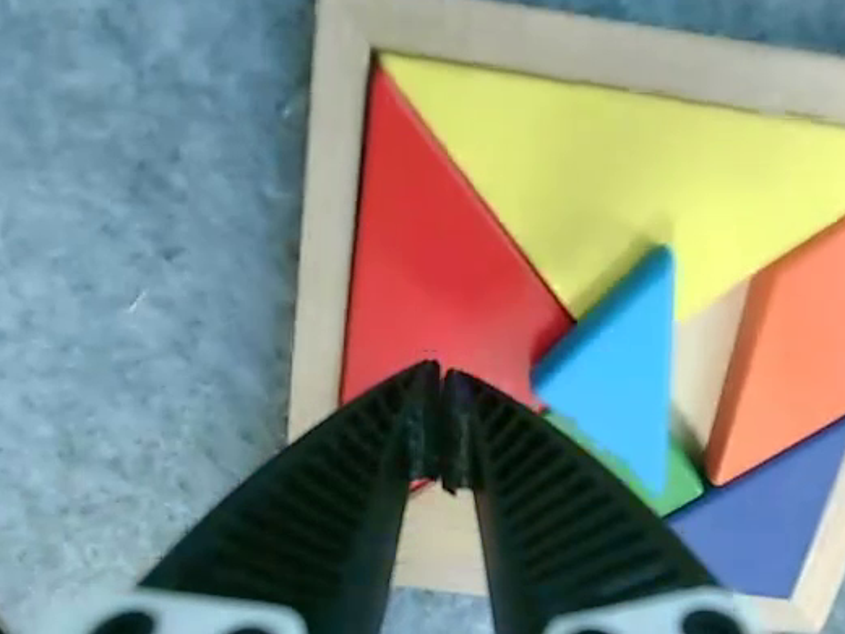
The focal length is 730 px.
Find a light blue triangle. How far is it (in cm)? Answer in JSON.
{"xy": [620, 364], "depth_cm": 13.4}
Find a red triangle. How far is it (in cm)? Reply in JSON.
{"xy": [425, 266], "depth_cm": 13.2}
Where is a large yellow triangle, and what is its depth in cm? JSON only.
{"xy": [636, 169], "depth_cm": 12.6}
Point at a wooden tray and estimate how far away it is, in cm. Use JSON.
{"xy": [331, 184], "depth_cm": 12.7}
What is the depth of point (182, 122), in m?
0.13
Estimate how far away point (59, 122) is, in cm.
13.2
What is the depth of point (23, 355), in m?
0.15
